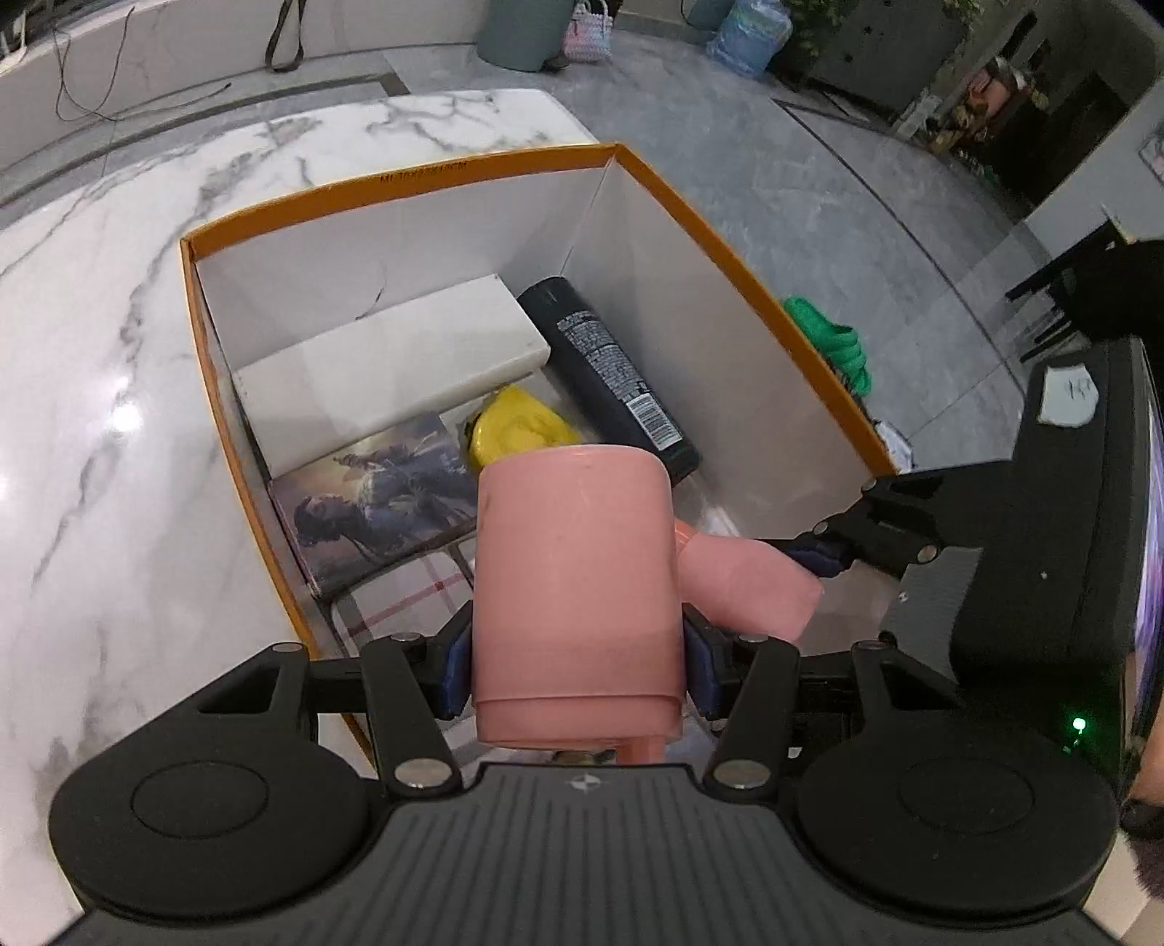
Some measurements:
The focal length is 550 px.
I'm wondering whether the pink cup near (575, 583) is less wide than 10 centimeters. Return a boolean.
true
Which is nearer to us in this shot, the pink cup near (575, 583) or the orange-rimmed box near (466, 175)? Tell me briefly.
The pink cup sits closer.
